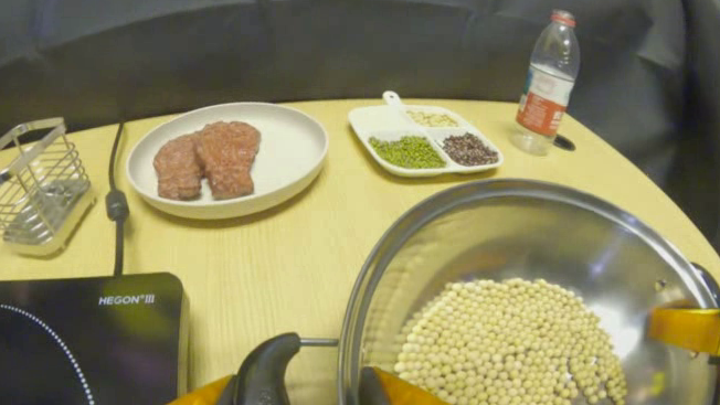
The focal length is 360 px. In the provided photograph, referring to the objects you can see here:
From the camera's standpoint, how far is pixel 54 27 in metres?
0.292

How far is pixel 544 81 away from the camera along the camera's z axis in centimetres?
37.7

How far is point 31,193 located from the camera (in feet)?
0.641

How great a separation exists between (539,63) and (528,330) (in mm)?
355

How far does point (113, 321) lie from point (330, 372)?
136 millimetres

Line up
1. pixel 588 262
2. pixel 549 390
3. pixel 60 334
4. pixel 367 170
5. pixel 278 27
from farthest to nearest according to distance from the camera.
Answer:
pixel 278 27 → pixel 367 170 → pixel 588 262 → pixel 549 390 → pixel 60 334

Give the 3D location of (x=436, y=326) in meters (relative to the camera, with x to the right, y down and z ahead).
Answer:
(0.053, 0.090, 0.215)

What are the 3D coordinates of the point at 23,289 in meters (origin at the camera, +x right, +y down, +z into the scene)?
(-0.213, 0.061, 0.142)

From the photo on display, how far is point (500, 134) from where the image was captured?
1.598 ft

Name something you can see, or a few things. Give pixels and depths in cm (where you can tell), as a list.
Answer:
- water bottle (546, 87)
- black induction cooktop (29, 363): 10.5 cm
- steel pot (526, 236): 24.2 cm
- wire basket (40, 181)
- cable (117, 198)

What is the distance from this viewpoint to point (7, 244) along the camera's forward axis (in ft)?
0.691

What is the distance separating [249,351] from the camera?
201 mm

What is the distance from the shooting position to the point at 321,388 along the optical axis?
18.7 centimetres

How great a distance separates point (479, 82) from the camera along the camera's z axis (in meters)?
0.569

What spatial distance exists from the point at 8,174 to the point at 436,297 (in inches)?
13.35

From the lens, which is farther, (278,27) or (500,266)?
(278,27)

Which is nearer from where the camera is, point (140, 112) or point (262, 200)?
point (262, 200)
